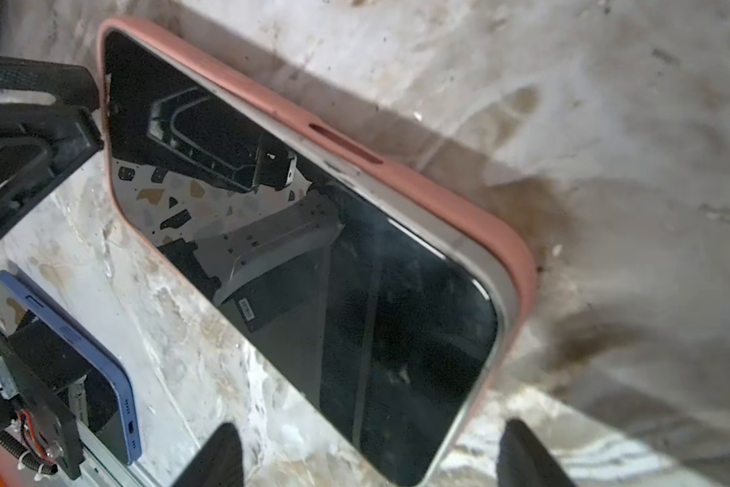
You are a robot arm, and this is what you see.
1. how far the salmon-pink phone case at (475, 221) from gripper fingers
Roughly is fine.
~5 centimetres
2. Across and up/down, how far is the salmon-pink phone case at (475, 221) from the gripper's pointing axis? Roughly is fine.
right by 2 centimetres / up by 4 centimetres
